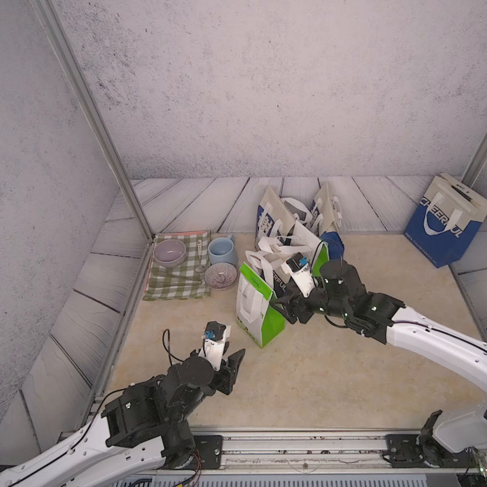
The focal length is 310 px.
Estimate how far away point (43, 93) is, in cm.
71.8
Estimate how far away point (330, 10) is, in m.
0.729
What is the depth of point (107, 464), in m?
0.571
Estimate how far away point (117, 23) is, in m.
0.746
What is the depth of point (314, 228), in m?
0.998
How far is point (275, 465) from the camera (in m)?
0.737
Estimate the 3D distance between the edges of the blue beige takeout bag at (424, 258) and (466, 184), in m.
0.290
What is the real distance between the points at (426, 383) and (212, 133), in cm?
96.9
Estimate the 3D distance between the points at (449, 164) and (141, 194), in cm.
108.9
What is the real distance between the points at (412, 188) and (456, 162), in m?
0.157
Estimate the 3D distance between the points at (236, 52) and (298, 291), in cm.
63.9
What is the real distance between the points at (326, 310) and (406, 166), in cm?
67.8
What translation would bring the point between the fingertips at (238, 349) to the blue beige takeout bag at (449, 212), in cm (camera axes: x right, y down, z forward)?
65.1, -35.8, 28.6
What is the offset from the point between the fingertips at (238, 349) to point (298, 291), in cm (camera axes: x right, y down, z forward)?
13.6, -13.8, -4.8
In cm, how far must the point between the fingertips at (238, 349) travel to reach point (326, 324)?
21.3
